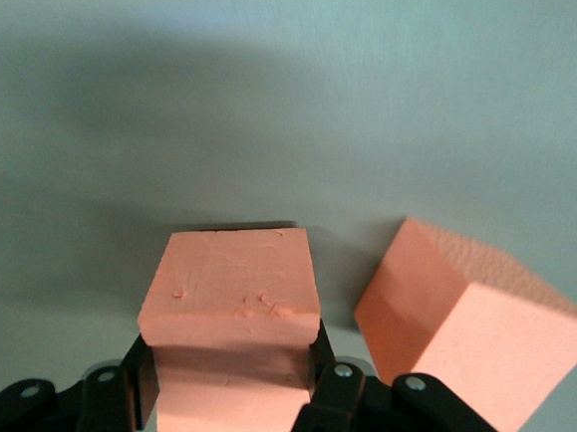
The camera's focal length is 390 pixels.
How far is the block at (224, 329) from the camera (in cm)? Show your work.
Actual size ≈ 5.9 cm
Endpoints: (141, 329), (318, 329)
Size in pixels = 318 - 141 = 177 px
Depth = focal length × actual size / size in pixels = 390 × 5.9 / 177 = 13.0 cm
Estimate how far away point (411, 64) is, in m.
0.164
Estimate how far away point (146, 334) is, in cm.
13.0
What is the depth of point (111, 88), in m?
0.164
